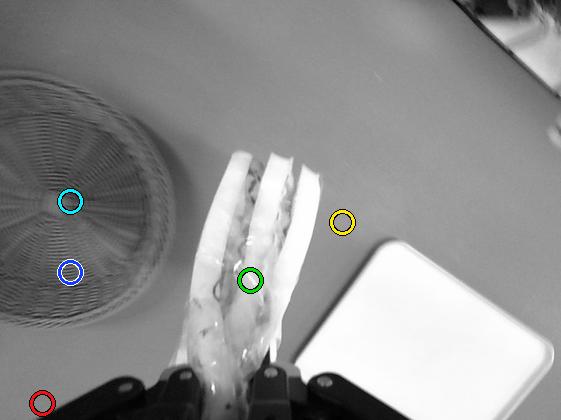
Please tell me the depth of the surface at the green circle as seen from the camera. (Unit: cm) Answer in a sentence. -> The distance between the lens and the surface at the green circle is 13.3 centimeters.
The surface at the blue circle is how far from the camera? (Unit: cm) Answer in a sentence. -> In camera coordinates, the surface at the blue circle has a depth of 42.8 centimeters.
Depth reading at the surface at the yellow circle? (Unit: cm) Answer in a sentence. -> The scene depth at the surface at the yellow circle is 47.8 centimeters.
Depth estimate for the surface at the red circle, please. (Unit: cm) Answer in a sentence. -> From the lens, the surface at the red circle is about 46.4 centimeters away.
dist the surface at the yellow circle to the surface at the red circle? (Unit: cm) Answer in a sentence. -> A straight line from the surface at the yellow circle to the surface at the red circle would be 48.1 centimeters long.
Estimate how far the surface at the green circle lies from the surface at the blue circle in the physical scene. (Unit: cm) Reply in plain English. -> Straight-line distance, the surface at the blue circle to the surface at the green circle: 39.4 centimeters.
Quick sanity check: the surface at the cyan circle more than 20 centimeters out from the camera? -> Yes.
